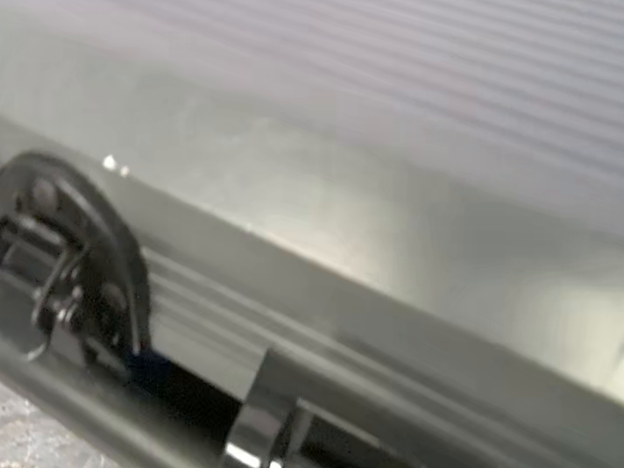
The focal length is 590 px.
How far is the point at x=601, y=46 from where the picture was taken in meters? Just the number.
0.116
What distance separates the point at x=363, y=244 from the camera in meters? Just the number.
0.083
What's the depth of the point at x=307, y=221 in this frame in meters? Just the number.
0.084
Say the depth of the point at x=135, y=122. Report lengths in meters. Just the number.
0.092
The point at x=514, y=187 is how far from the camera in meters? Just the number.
0.087
